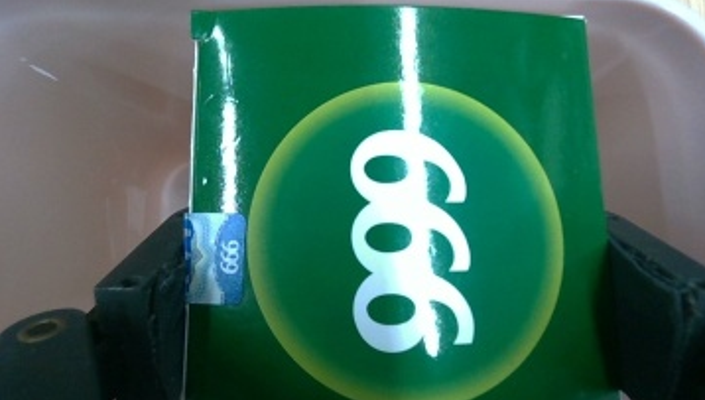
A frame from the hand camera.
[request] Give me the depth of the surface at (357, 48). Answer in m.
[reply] I'd estimate 0.079 m.
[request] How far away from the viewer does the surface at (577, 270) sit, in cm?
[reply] About 7.8 cm.
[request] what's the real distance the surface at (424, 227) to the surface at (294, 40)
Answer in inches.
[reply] Somewhere around 1.6 in.
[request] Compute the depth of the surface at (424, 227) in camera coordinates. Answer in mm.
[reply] Its depth is about 77 mm.
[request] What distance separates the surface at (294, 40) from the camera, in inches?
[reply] About 3.1 in from the camera.
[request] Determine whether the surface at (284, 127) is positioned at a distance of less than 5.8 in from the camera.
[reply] yes
